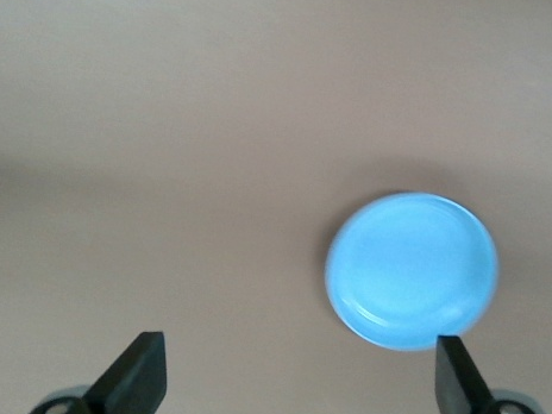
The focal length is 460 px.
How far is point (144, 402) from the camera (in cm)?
13.3
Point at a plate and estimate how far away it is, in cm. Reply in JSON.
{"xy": [411, 267], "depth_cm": 55.8}
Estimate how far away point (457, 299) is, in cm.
56.4
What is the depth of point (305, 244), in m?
0.551
